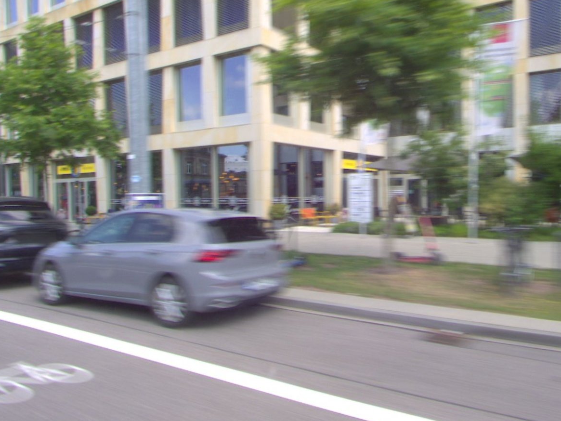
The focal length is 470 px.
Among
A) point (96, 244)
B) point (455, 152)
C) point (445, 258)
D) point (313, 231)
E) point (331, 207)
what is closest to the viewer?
point (96, 244)

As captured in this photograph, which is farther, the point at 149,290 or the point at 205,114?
the point at 205,114

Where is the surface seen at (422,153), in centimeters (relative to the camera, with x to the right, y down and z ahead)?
(510, -196, 1648)

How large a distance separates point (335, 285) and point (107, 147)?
12959 millimetres

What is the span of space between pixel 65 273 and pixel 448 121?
268 inches

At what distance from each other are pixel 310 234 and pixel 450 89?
32.7ft

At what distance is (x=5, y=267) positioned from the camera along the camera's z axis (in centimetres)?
929

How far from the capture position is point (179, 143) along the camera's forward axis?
73.7 ft

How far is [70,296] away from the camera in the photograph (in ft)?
25.2

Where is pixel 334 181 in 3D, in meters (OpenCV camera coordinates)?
(2.73, -1.38, 23.55)

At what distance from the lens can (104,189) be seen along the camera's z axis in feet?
86.8

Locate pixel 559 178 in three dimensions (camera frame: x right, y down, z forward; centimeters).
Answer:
(825, -90, 1306)

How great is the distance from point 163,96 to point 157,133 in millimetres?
1723

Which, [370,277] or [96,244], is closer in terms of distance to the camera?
[96,244]

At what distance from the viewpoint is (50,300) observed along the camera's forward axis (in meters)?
7.69

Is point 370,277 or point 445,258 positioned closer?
point 370,277

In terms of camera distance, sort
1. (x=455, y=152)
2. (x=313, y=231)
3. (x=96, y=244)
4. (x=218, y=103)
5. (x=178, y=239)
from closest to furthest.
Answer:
(x=178, y=239)
(x=96, y=244)
(x=455, y=152)
(x=313, y=231)
(x=218, y=103)

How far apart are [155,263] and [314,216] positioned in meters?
15.3

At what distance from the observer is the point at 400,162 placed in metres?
18.7

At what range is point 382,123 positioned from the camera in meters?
9.76

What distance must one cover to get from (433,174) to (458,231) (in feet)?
6.84

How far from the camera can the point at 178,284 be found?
19.8 ft

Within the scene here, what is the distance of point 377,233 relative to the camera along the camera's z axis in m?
16.0
